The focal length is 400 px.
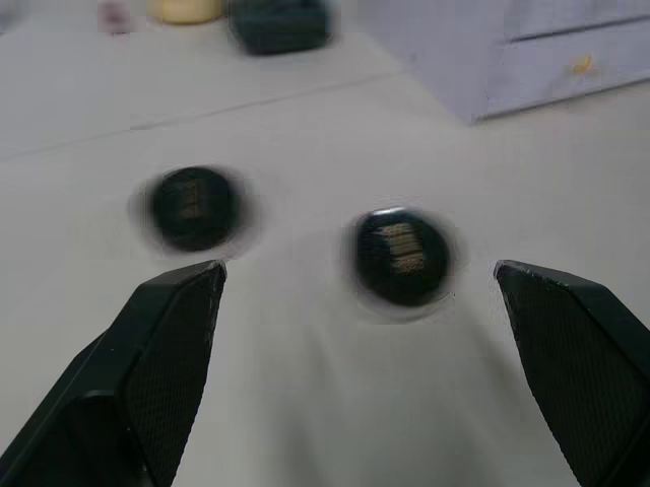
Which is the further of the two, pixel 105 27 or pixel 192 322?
pixel 105 27

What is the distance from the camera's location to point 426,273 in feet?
0.568

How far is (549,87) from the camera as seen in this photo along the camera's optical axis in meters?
0.293

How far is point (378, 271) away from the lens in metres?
0.173

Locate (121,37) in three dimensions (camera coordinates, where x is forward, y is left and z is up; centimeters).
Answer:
(39.6, 20.6, 20.5)

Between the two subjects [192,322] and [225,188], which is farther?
[225,188]

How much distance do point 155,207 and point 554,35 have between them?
0.264 meters

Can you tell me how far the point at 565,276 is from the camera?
0.082 metres

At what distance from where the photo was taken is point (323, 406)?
0.155m

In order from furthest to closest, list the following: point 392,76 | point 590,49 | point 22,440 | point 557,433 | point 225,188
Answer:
point 392,76 > point 590,49 > point 225,188 > point 557,433 > point 22,440

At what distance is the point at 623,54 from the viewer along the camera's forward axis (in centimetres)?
29.6

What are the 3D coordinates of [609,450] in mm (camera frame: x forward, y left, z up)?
(62, -45, -33)

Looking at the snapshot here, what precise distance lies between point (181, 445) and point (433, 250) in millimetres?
136

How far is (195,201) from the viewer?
0.201 metres

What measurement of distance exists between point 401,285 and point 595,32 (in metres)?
0.238

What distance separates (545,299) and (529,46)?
0.775 feet

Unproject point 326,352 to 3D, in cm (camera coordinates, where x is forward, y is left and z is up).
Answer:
(17.3, 0.0, -4.8)

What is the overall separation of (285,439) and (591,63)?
1.076 ft

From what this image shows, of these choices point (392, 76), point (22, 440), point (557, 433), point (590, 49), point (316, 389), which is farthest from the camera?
point (392, 76)

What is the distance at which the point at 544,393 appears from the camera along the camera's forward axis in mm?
80

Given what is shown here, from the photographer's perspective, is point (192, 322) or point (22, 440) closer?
point (22, 440)

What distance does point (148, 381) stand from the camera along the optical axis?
6.1 centimetres

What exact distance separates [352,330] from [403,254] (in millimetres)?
41
